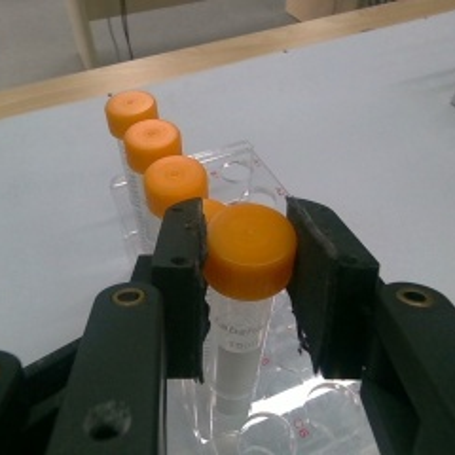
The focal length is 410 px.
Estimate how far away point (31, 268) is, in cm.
26.1
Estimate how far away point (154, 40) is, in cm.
207.9
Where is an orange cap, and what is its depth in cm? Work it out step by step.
Pixel: (251, 232)
Edges: (210, 249), (295, 254)
Span in pixels = √((295 - 210)² + (254 - 249)²) = 85 px
Real span ≈ 2.0 cm
Distance = focal length · real span / span in pixels = 410 · 2.0 / 85 = 9.6 cm
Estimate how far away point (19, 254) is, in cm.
27.0
